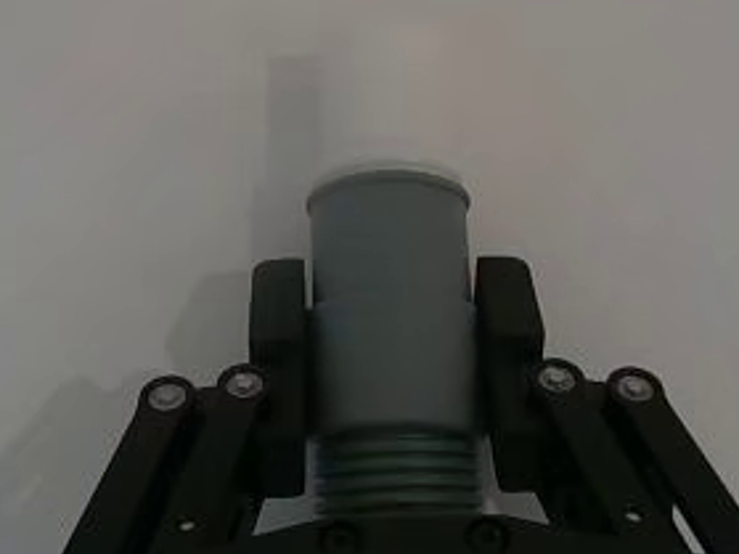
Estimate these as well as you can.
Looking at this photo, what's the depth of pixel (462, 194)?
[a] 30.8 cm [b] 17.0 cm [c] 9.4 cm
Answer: b
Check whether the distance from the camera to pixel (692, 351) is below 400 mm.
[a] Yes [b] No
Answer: a
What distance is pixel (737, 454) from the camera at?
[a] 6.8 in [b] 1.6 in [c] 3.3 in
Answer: a
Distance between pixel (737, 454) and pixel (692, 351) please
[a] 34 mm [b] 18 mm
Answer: b
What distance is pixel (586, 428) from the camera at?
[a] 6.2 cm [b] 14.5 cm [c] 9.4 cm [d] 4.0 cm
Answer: b
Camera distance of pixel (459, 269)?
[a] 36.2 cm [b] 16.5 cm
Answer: b
